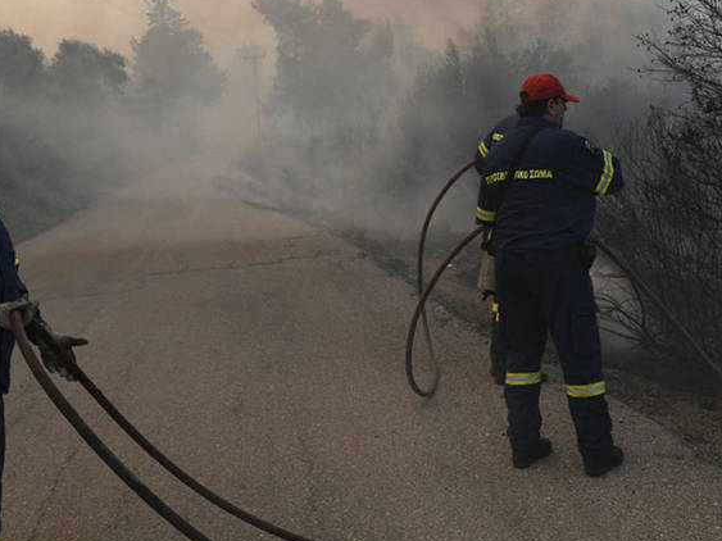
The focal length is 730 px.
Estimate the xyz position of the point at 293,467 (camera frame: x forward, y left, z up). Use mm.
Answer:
(3994, 374, -1077)

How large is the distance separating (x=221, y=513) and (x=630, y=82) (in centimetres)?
1404

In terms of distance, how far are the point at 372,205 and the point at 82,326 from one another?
44.9 ft

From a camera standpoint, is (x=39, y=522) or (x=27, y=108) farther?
(x=27, y=108)

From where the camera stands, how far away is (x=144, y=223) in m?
17.9

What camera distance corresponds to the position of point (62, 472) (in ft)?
13.3

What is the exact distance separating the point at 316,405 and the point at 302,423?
12.3 inches

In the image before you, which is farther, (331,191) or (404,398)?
(331,191)

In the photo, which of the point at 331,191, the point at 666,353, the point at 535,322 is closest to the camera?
the point at 535,322

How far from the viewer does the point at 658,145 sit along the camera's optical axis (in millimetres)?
5918

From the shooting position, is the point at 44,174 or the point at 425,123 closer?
the point at 425,123

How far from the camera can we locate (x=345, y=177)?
984 inches

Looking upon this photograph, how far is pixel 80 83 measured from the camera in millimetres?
46993

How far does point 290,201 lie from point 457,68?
25.4ft

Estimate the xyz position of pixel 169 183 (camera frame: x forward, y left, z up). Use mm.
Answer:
(32952, 8730, 3954)

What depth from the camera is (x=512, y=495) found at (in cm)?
359

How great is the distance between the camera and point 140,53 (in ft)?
244

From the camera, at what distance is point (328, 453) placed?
13.6 feet

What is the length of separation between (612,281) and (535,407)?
5.42 meters

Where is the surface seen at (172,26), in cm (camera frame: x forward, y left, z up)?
(7616, 1993, 2582)

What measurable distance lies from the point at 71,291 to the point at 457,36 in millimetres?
16723

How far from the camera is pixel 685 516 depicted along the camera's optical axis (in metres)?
3.30

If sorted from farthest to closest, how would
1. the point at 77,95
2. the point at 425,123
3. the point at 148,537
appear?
the point at 77,95 > the point at 425,123 > the point at 148,537
